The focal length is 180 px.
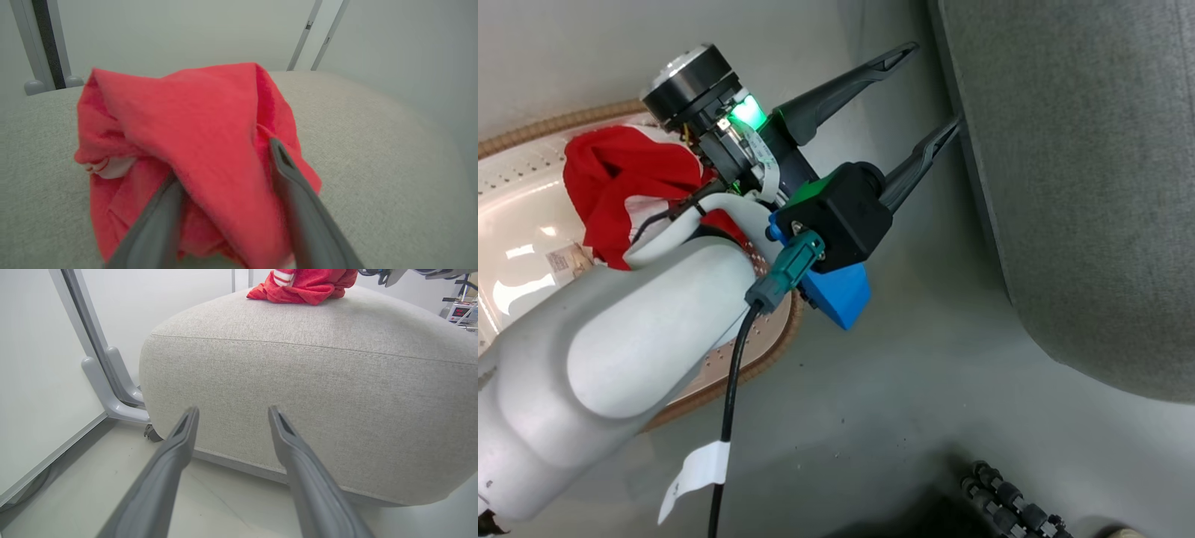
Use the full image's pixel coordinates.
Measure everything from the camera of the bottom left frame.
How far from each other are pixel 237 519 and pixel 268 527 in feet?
0.205

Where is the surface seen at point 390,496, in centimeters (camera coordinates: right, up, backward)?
(22.7, -15.0, -26.4)

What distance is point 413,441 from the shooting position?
20.7 cm

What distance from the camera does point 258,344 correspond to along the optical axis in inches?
9.46

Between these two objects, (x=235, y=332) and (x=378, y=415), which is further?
(x=235, y=332)

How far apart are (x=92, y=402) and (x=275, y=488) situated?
21.13 inches

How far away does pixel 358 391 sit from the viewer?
20.8 centimetres

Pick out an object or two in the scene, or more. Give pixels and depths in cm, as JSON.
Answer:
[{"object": "grey frame post", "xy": [101, 382], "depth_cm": 50.3}]

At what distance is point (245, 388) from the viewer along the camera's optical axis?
252 mm

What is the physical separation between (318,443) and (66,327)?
58.2 cm

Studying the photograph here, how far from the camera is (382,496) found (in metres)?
0.267

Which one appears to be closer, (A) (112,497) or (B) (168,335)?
(B) (168,335)

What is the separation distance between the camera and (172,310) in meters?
0.754

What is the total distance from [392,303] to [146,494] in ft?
1.329

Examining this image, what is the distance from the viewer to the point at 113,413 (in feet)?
1.765

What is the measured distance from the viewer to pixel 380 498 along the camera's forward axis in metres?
0.271

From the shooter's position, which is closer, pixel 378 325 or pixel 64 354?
pixel 378 325

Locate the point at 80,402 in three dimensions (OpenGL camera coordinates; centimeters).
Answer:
(-41.7, -1.1, -46.2)
